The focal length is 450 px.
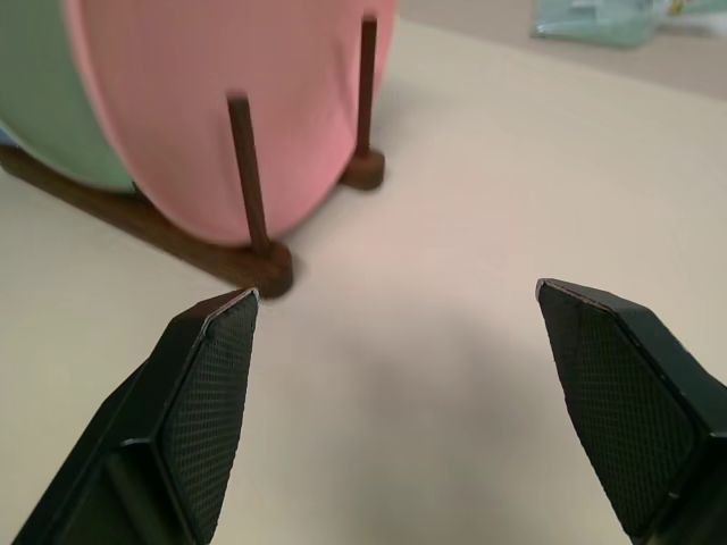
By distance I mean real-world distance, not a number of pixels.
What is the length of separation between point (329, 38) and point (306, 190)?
0.08 m

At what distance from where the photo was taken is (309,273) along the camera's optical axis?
0.780ft

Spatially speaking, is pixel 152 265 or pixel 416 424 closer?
pixel 416 424

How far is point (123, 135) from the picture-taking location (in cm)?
13.8

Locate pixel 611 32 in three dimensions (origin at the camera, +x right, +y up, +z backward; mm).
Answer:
(261, 250, -455)

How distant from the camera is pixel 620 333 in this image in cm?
7.2

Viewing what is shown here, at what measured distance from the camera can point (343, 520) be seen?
15.0 centimetres

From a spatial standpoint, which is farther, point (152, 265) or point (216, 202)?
point (152, 265)

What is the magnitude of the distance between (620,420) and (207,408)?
0.07m

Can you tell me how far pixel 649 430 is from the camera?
6.5 cm

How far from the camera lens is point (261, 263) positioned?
0.21 meters

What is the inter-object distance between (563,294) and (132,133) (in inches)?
5.28

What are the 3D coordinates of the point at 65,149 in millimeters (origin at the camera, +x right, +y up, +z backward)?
(-131, 56, -200)

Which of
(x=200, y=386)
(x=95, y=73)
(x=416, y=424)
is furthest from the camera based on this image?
(x=416, y=424)

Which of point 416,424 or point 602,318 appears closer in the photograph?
point 602,318

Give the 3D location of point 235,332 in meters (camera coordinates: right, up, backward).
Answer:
(-0.023, -0.011, -0.086)

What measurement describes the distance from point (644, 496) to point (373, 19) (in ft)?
0.72

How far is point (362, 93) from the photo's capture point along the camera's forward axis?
0.24 metres

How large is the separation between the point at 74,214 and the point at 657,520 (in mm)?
303

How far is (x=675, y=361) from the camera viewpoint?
6.5 centimetres

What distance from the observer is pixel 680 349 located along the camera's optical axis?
67 mm

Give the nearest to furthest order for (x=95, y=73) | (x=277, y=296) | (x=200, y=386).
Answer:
(x=200, y=386), (x=95, y=73), (x=277, y=296)

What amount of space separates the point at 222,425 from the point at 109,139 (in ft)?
0.33
